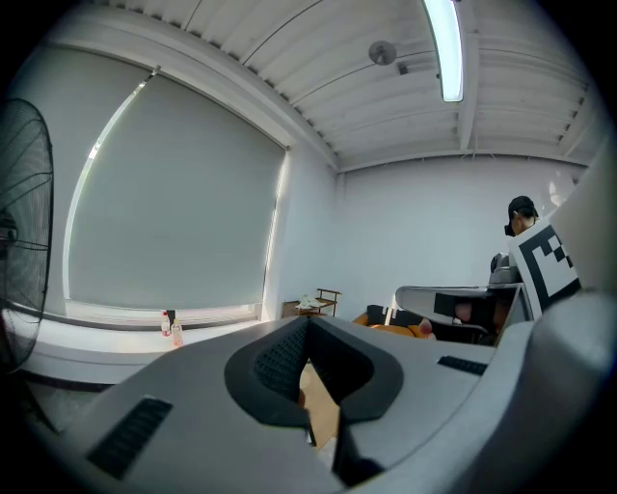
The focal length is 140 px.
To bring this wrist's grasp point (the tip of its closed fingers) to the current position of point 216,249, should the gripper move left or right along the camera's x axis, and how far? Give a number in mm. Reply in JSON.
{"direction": "left", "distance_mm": 973}

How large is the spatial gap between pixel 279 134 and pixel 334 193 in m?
1.509

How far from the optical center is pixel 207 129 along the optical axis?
3.880ft

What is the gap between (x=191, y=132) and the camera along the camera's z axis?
1.052m

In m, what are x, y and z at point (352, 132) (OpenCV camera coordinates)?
(0.732, -1.906, 2.093)

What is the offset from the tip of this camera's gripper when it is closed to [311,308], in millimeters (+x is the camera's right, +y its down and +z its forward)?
(21, 716, 1561)

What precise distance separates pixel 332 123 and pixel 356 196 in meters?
1.381

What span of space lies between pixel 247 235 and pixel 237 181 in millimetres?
650

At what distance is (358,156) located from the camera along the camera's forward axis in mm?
2621

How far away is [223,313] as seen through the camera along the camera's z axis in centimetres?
153.8

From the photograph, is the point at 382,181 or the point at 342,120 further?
the point at 382,181

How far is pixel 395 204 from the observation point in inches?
90.07

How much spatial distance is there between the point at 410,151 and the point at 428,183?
640 mm

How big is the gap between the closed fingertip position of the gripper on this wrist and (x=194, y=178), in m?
1.712

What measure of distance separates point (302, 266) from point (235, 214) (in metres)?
1.119

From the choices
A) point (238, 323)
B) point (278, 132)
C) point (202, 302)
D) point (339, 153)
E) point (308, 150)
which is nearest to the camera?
point (202, 302)

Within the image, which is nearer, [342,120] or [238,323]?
[238,323]

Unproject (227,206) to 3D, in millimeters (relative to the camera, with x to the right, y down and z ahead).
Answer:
(-902, -409, 1458)

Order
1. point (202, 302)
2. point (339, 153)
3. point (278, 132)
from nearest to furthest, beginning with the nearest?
point (202, 302) → point (278, 132) → point (339, 153)

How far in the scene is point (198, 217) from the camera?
1.222m

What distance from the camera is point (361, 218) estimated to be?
8.535ft

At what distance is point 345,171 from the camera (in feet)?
9.372

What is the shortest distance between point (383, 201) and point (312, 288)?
6.462ft

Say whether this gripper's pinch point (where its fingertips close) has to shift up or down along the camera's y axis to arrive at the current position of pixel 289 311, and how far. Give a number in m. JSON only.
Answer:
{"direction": "down", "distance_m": 0.815}

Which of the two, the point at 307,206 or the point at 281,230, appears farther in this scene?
the point at 307,206

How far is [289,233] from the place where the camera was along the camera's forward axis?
1880 millimetres

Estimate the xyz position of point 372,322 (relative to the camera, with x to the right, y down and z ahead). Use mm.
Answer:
(984, 1226, 2021)
